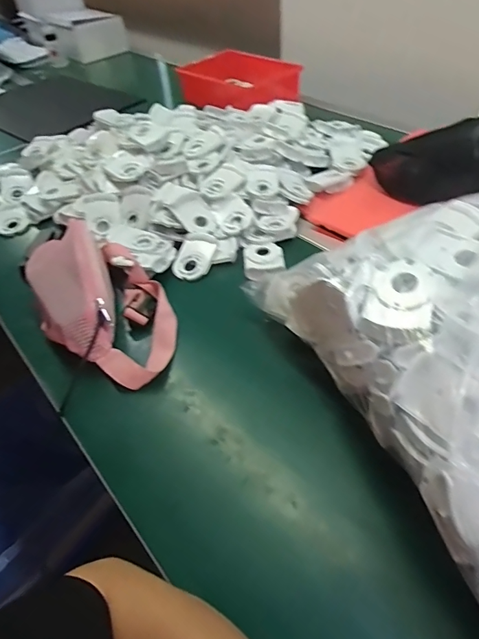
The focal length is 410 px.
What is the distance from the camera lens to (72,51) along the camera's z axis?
1.491 metres

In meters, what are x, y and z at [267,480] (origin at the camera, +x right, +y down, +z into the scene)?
(0.027, 0.158, 0.407)

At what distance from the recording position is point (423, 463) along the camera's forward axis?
324 millimetres

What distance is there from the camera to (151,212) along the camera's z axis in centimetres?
70.5

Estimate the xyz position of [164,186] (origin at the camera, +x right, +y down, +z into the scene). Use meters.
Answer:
(-0.131, -0.231, 0.718)

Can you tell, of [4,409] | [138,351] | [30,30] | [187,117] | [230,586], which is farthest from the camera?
[30,30]

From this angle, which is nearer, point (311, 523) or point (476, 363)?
point (476, 363)

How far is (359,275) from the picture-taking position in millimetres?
402

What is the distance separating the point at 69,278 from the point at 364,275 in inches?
14.58

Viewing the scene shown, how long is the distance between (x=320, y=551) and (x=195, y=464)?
143mm

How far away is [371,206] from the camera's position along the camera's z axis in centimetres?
74.4

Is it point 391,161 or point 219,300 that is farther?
point 391,161

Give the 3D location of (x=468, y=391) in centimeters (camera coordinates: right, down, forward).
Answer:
(17.1, 5.3, 30.9)

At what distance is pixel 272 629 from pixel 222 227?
532 mm

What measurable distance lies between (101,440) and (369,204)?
591mm

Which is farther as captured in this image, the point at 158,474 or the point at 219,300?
the point at 219,300

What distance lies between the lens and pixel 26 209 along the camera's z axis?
0.781 m

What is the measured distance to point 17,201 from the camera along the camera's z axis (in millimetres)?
794

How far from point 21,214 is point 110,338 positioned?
42.3cm

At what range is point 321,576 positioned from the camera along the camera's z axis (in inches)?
14.04

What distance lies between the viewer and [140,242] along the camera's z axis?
2.234 feet

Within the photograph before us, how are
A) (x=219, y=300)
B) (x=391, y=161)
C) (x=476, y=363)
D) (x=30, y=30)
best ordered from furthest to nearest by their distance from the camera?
1. (x=30, y=30)
2. (x=391, y=161)
3. (x=219, y=300)
4. (x=476, y=363)

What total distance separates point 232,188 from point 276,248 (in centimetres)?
14.7
